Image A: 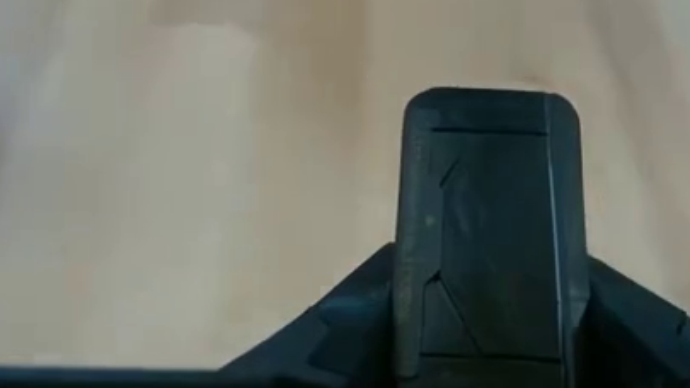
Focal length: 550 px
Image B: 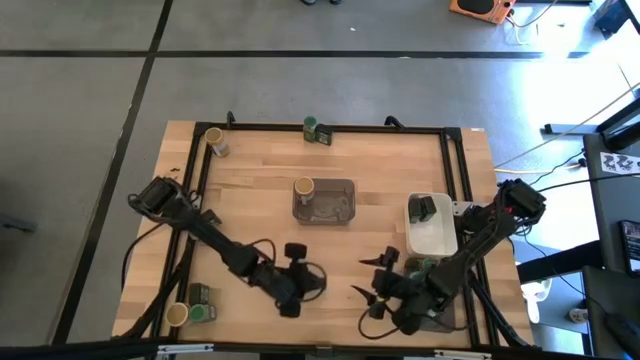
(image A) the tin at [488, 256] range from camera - 8cm.
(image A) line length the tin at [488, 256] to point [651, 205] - 12cm.
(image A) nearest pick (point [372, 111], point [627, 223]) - Point [627, 223].
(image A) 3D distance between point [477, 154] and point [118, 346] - 15cm.
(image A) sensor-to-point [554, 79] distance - 21cm.
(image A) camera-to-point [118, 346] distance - 19cm.
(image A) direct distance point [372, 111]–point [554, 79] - 7cm.
